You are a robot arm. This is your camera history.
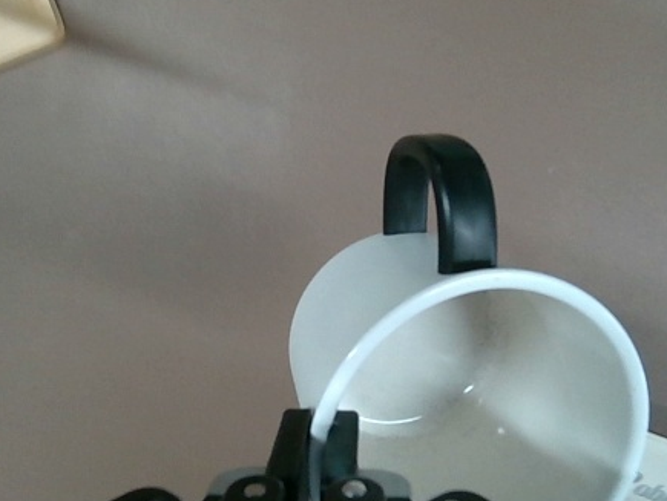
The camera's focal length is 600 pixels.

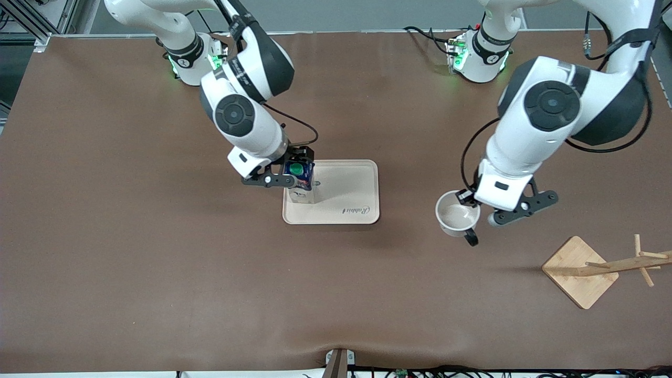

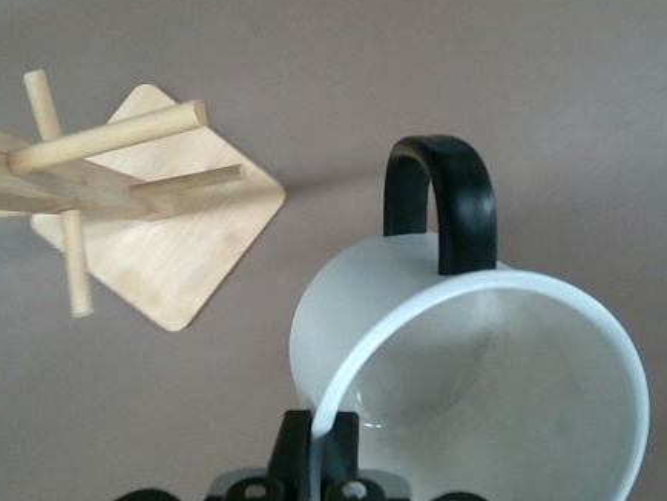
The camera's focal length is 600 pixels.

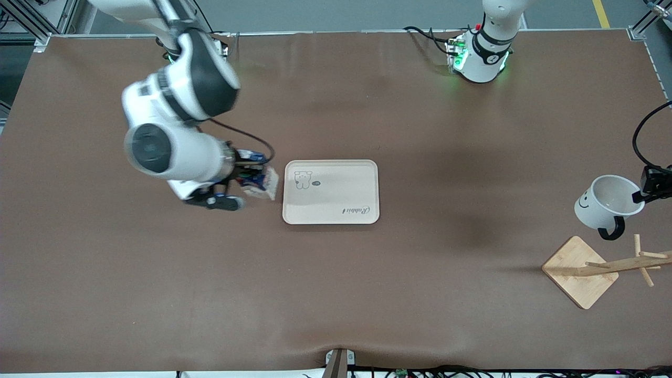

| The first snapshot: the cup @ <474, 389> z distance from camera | 8.9 in. |
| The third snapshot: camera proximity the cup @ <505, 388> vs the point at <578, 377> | The point at <578, 377>. |
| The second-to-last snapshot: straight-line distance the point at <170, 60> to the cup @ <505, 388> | 17.0 in. |
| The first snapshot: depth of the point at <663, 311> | 17.5 in. |
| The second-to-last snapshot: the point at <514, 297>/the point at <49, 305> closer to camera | The point at <514, 297>. |
